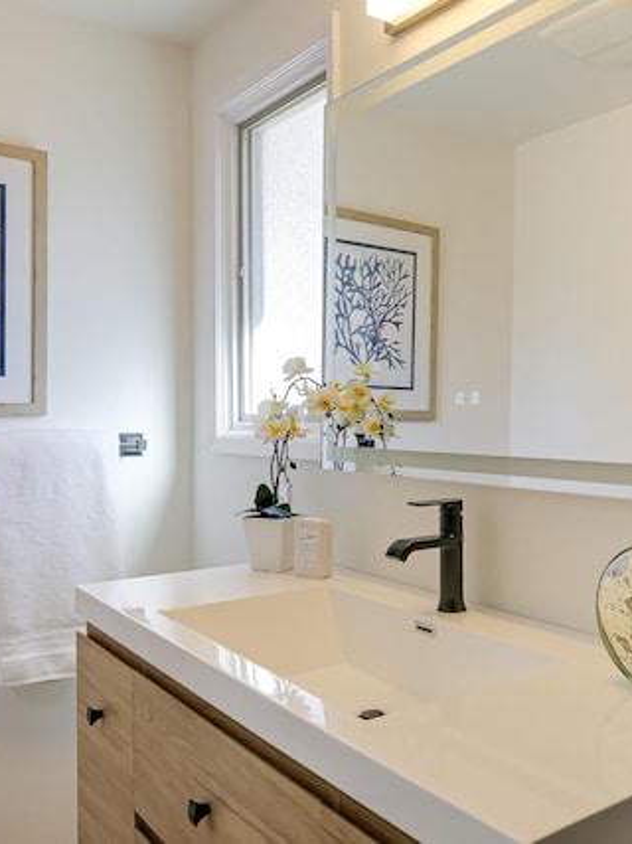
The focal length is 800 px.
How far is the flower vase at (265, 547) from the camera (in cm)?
166.2
